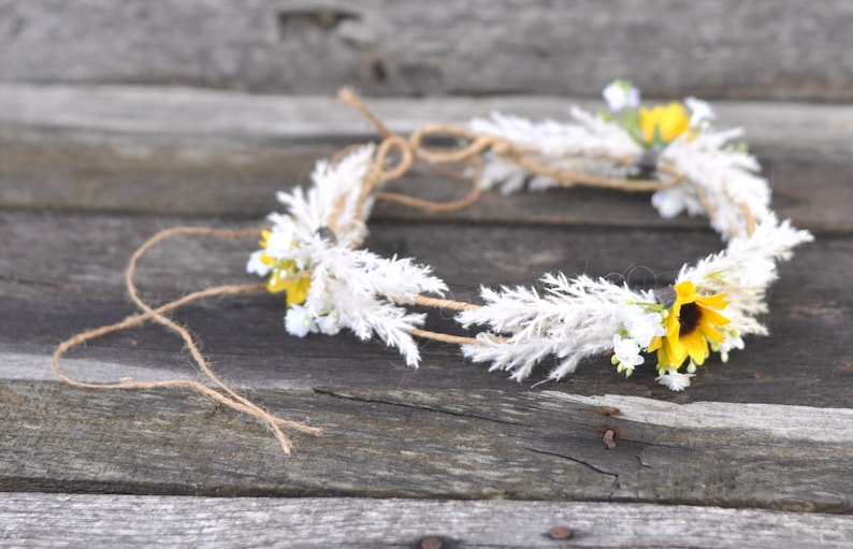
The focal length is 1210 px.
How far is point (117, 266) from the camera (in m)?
0.583
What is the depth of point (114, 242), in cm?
60.7
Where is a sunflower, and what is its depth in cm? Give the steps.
Position in the image: (689, 328)
Edges: (662, 371), (714, 293)
Size in the image = √((714 - 662)² + (371 - 293)²) = 94 px
Real size ≈ 3.7 cm
Distance = focal length · real size / size in the image = 1210 · 3.7 / 94 = 47.6 cm
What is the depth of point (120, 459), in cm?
46.8
